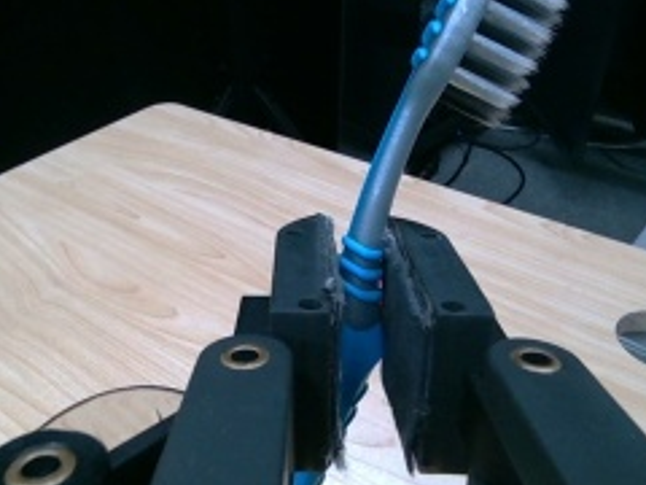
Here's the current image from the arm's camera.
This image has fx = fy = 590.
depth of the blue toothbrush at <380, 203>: 10 cm
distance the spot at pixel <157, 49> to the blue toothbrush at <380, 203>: 132 cm
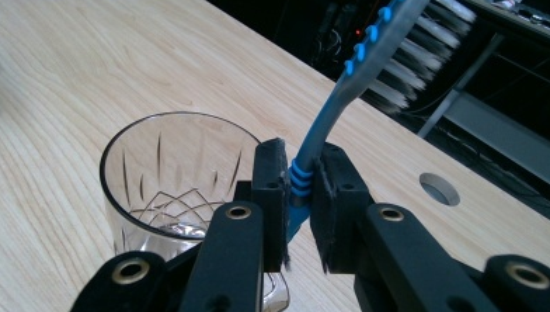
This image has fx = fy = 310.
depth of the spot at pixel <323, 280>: 23 cm
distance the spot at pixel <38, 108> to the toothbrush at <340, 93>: 30 cm
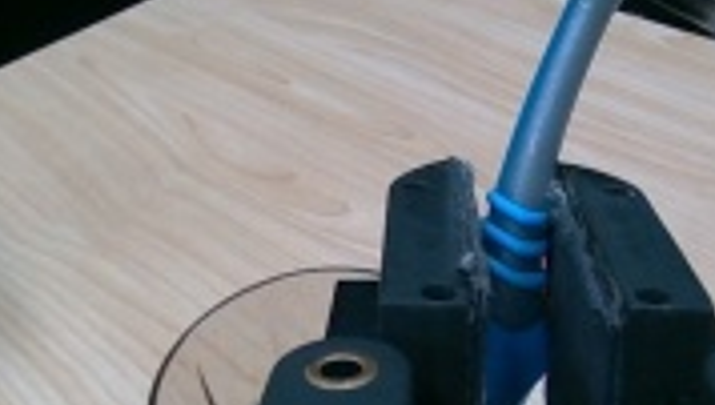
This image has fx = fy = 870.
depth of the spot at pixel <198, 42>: 58 cm
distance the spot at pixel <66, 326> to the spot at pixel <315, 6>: 30 cm
